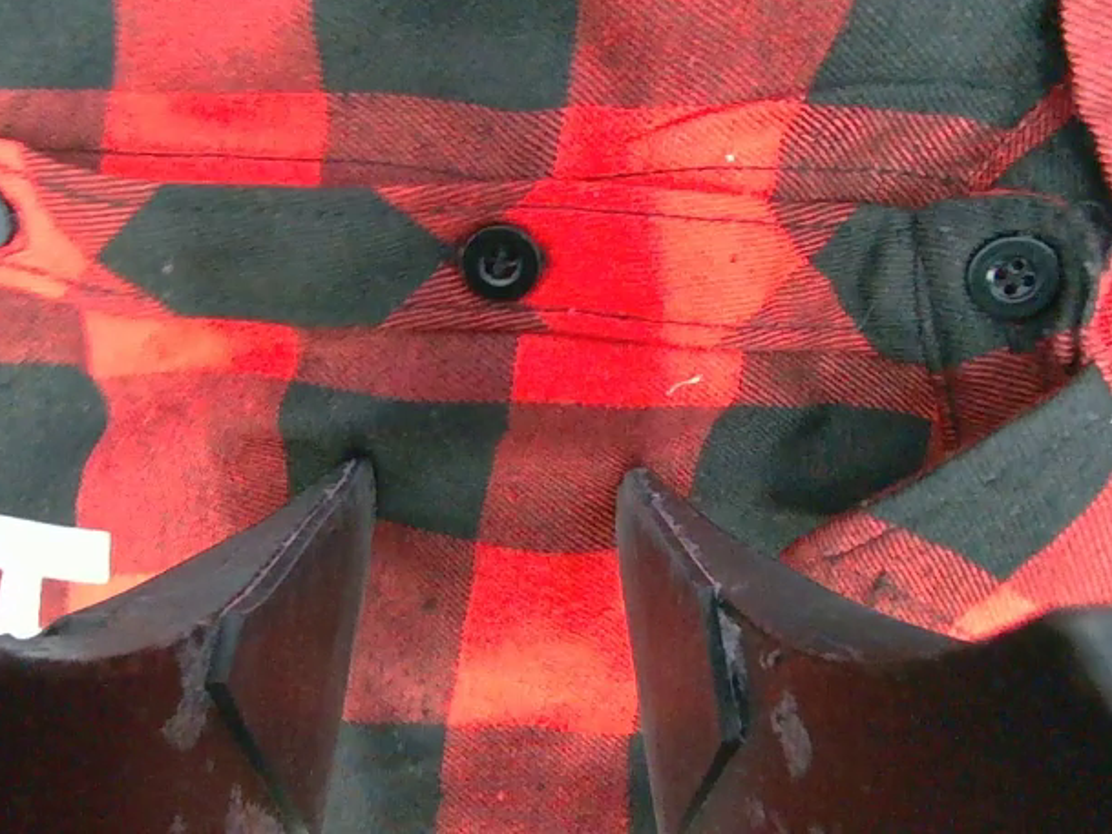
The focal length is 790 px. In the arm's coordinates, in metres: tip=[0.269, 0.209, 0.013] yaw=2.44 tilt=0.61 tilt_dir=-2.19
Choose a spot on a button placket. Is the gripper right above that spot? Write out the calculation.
Button placket: pixel (501, 260)
Going straight down, the gripper lands at: (490, 487)
Gap right in the image ≈ 0.002 m
Gap up in the image ≈ 0.044 m
Image right, in the arm's axes = (cos(yaw), sin(yaw)) = (cos(2.44), sin(2.44)) = (-0.764, 0.645)
Image up, in the arm's axes = (-sin(yaw), cos(yaw)) = (-0.645, -0.764)
Move = gap right · image right + gap up · image up = 0.002 · (-0.764, 0.645) + 0.044 · (-0.645, -0.764) = (-0.030, -0.032) m
New position = tip + move = (0.269, 0.209) + (-0.030, -0.032) = (0.239, 0.177) m
Length of the move = √((-0.030)² + (-0.032)²) = 0.044 m
Lined up (within 0.02 m)? 0.044 ≥ 0.02, so no
